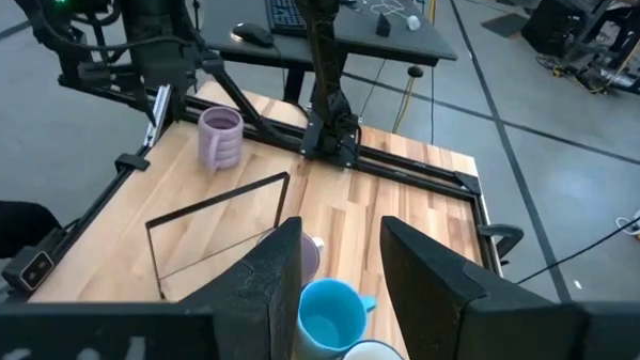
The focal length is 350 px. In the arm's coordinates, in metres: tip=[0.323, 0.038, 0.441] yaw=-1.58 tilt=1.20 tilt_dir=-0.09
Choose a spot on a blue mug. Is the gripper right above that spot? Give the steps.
Blue mug: pixel (331, 312)
Where the gripper would land: below the image
Error right in the image ≈ 0.092 m
Error up in the image ≈ 0.147 m
Image right, in the arm's axes = (cos(yaw), sin(yaw)) = (cos(-1.58), sin(-1.58)) = (-0.009, -1.000)
Image up, in the arm's axes = (-sin(yaw), cos(yaw)) = (1.000, -0.009)
Move = error right × image right + error up × image up = 0.092 × (-0.009, -1.000) + 0.147 × (1.000, -0.009) = (0.146, -0.093) m
New position = tip + move = (0.323, 0.038) + (0.146, -0.093) = (0.469, -0.055) m
Distance to move = √(0.146² + (-0.093)²) = 0.173 m
Lined up (within 0.02 m)? 0.173 ≥ 0.02, so no
